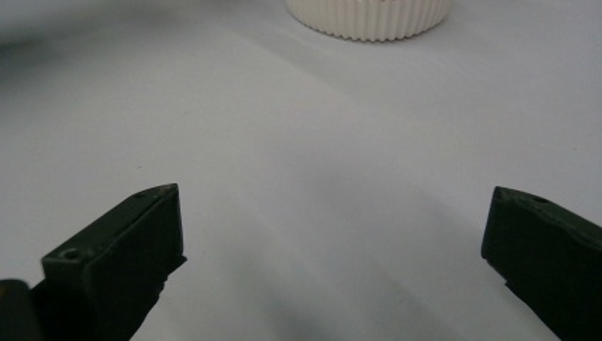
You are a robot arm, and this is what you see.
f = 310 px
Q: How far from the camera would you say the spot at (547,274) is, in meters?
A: 0.069 m
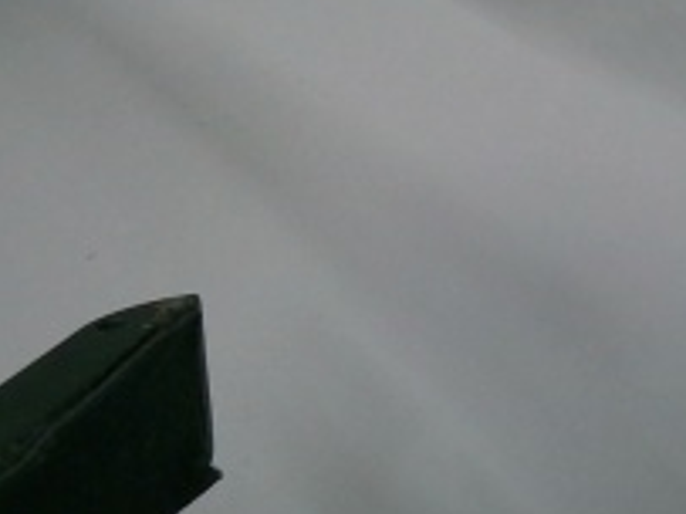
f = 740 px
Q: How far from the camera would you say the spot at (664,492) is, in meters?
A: 0.117 m
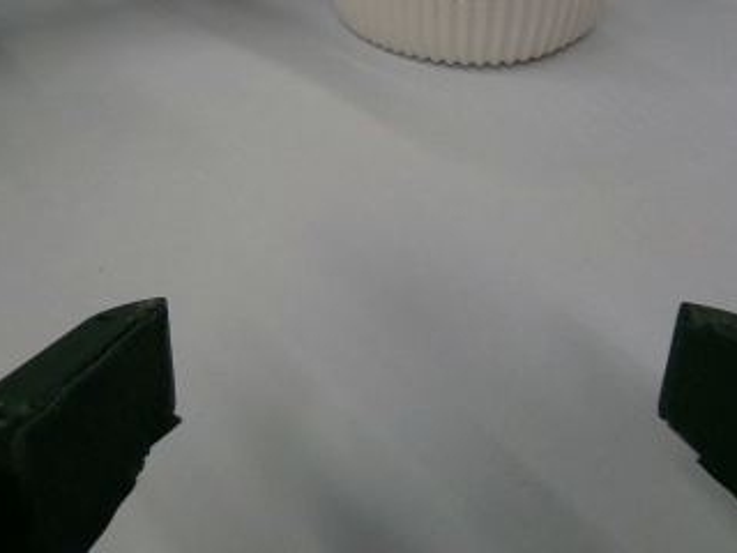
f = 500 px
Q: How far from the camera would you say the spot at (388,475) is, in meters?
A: 0.124 m
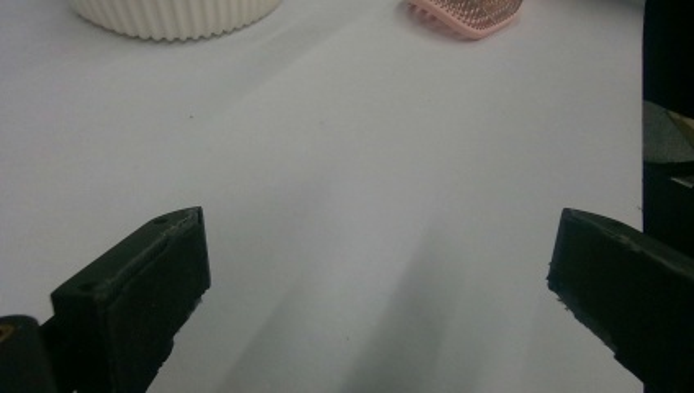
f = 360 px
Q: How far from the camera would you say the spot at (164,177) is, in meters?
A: 0.158 m
